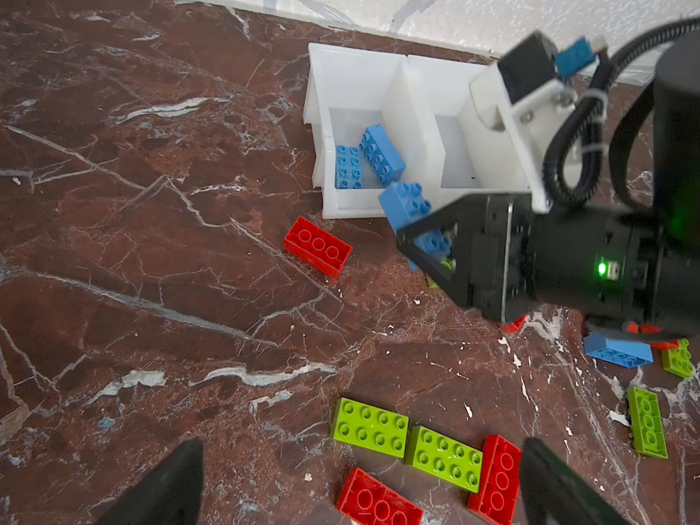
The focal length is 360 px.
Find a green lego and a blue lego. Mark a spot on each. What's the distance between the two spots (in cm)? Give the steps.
Green lego: pixel (435, 454), depth ≈ 31.5 cm
Blue lego: pixel (623, 352), depth ≈ 40.4 cm
Gap across the image ≈ 24.0 cm
Depth gap = 40.4 − 31.5 = 8.9 cm
Straight-line distance = √(gap across the image² + depth gap²) = √(24.0² + 8.9²) = 25.6 cm
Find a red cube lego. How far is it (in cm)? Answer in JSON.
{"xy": [371, 503], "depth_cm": 28.3}
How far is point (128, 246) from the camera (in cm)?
33.6
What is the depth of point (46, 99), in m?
0.37
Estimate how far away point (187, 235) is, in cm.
35.6
